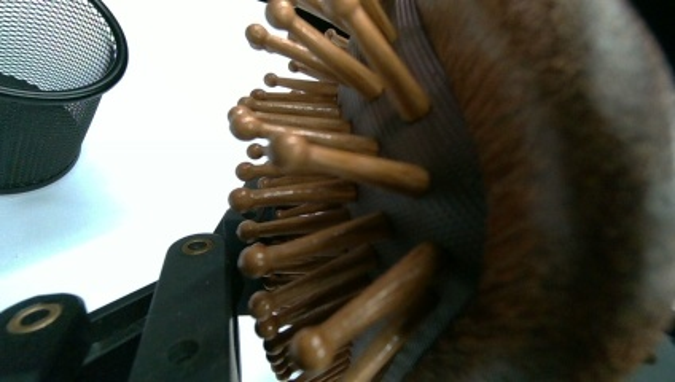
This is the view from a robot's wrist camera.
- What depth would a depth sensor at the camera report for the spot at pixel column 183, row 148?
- It's 0.294 m away.
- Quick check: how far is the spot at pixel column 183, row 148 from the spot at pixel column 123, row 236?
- roughly 0.092 m
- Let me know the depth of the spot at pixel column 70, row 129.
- That's 0.181 m.
